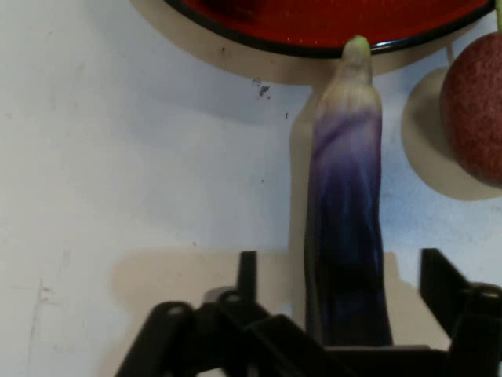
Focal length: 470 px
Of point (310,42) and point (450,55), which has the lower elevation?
Point (450,55).
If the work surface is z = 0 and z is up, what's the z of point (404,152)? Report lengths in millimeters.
0 mm.
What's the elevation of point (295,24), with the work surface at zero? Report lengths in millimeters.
16 mm.
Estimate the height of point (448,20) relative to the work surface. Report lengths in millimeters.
34 mm.
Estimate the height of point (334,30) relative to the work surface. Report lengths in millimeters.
17 mm.
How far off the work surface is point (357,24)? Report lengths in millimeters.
17 mm.
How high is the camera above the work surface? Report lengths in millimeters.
239 mm.
